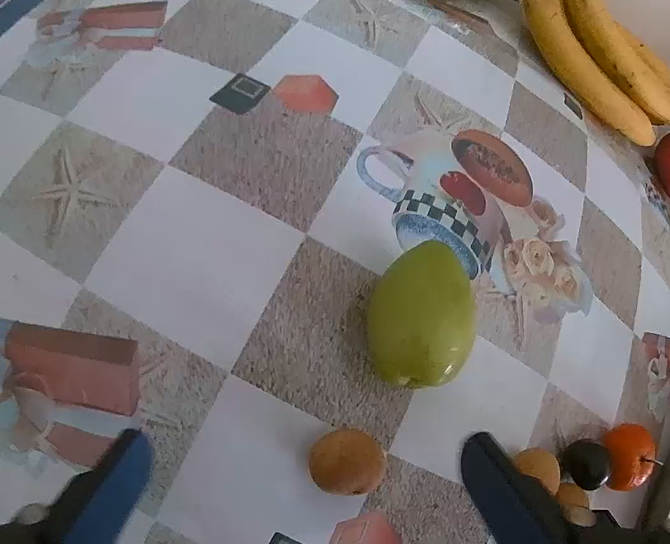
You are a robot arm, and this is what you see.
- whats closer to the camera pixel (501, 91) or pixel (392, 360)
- Pretty sure it's pixel (392, 360).
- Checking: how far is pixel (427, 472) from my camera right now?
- It's roughly 137 millimetres from the lens.
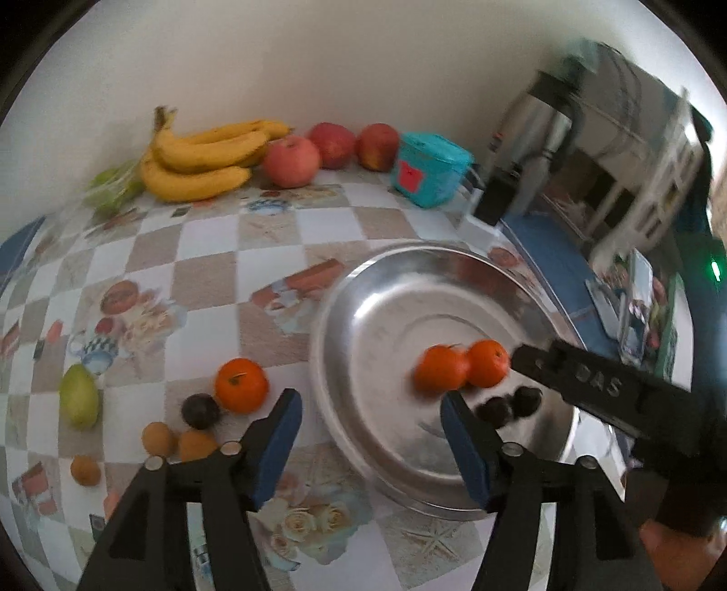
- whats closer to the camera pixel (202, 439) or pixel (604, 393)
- Pretty sure it's pixel (604, 393).
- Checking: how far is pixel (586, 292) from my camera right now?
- It's roughly 343 millimetres from the lens.
